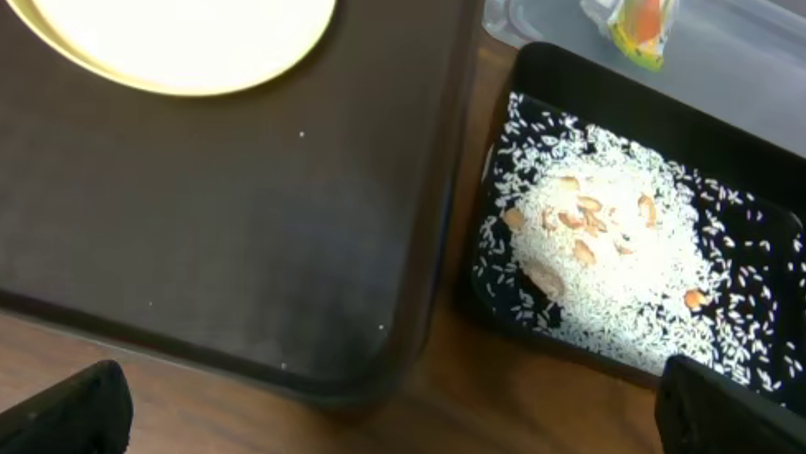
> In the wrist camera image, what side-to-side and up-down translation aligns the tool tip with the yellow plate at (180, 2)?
left by 4.9 in; up by 2.0 in
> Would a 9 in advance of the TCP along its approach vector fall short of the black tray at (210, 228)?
nope
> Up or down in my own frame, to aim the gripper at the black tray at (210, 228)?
down
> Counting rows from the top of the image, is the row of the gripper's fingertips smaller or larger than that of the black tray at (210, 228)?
larger
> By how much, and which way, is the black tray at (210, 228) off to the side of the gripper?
left by 3.5 in
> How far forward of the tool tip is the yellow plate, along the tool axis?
10.7 in
